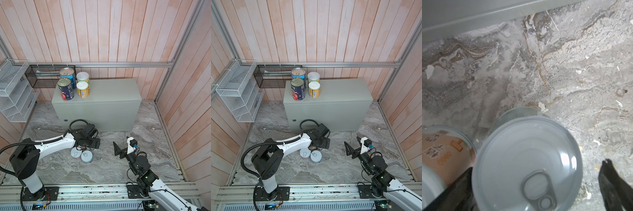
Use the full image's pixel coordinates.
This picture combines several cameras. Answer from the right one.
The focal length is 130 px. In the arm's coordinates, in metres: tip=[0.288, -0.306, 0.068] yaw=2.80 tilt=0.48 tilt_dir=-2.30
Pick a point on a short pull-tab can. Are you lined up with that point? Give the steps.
Short pull-tab can: pixel (516, 138)
Going straight down, the gripper lands at: (536, 173)
Error right in the image ≈ -0.014 m
Error up in the image ≈ 0.025 m
Image right, in the arm's axes = (cos(yaw), sin(yaw)) = (cos(2.80), sin(2.80)) = (-0.942, 0.335)
Image up, in the arm's axes = (-sin(yaw), cos(yaw)) = (-0.335, -0.942)
Move = error right · image right + error up · image up = -0.014 · (-0.942, 0.335) + 0.025 · (-0.335, -0.942) = (0.005, -0.028) m
Goal = tip + move = (0.288, -0.306) + (0.005, -0.028) = (0.293, -0.334) m
Length of the move = √(0.005² + (-0.028)²) = 0.028 m
Lined up (within 0.02 m)? 0.028 ≥ 0.02, so no
